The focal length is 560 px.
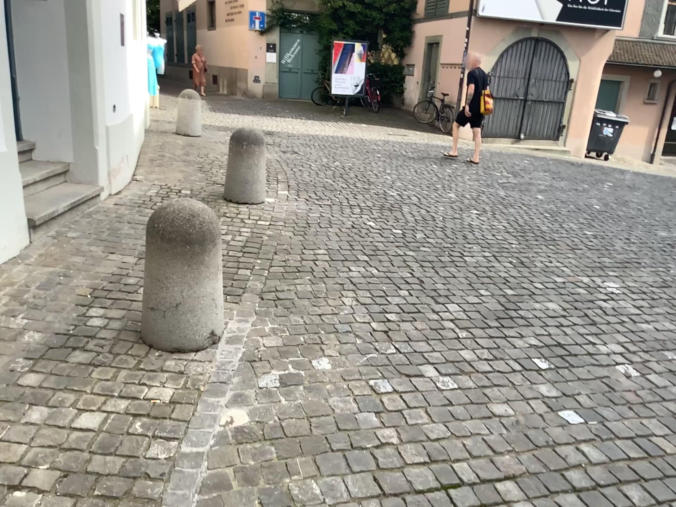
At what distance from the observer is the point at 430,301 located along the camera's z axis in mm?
3576

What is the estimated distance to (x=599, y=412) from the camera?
2572 mm

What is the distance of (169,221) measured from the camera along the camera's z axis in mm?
2504

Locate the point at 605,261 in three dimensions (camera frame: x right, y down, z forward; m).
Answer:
(2.38, 0.07, 4.91)

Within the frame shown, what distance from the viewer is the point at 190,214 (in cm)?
255

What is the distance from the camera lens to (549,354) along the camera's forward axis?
3.07m

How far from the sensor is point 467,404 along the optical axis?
2.50m

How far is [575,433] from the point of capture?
7.84 feet

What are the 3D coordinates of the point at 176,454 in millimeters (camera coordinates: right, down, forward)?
(-550, 709, 1984)

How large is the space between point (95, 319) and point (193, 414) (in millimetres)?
961

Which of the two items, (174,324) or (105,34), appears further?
(105,34)

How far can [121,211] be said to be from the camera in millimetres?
4668

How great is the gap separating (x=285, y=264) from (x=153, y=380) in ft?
5.42

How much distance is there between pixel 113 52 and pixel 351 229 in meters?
2.53

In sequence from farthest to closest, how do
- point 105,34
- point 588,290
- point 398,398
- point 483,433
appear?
1. point 105,34
2. point 588,290
3. point 398,398
4. point 483,433

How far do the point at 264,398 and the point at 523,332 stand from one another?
1.69m

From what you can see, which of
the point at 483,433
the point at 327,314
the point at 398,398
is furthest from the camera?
the point at 327,314

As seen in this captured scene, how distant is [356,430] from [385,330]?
95 centimetres

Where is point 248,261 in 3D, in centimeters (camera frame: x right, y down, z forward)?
(-59, 5, 391)

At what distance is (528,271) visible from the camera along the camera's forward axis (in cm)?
436

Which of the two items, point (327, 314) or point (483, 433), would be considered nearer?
point (483, 433)

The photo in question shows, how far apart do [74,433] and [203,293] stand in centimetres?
83

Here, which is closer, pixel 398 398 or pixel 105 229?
pixel 398 398
